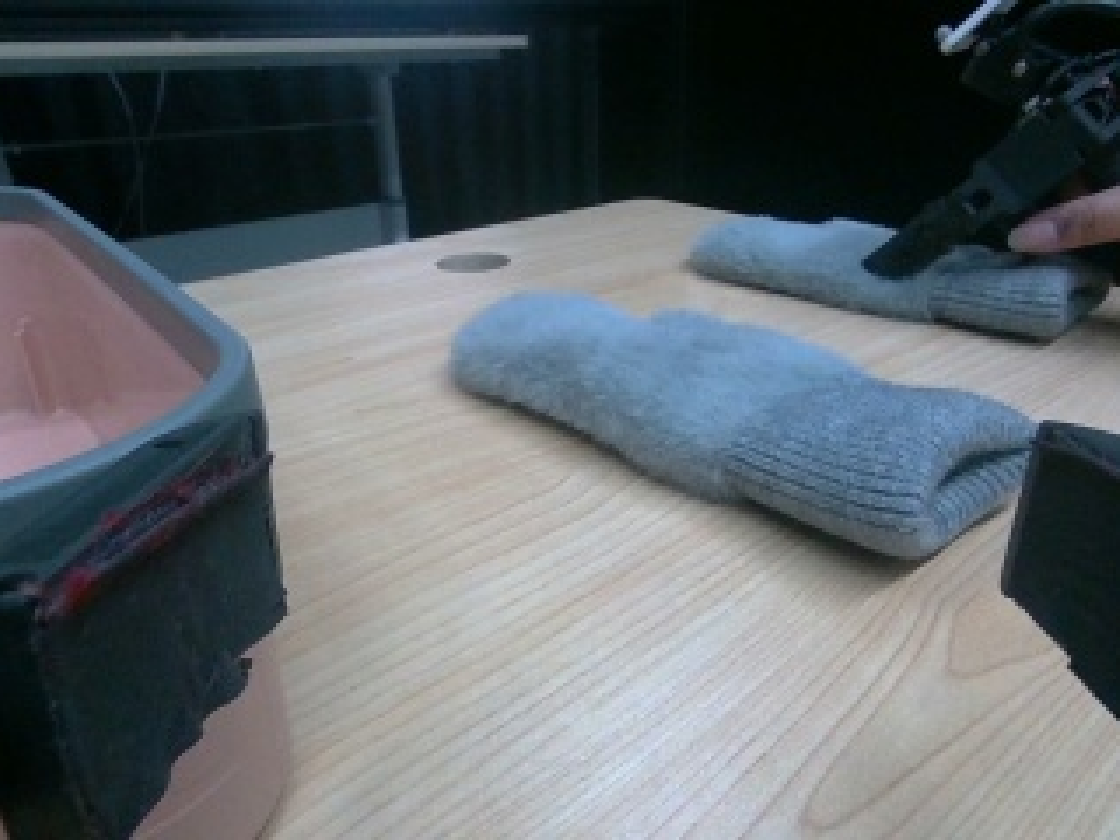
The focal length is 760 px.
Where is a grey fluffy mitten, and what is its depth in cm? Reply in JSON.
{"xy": [988, 288], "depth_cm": 36.9}
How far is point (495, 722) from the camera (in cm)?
16.7
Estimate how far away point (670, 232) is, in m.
0.585
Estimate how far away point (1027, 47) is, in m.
0.335
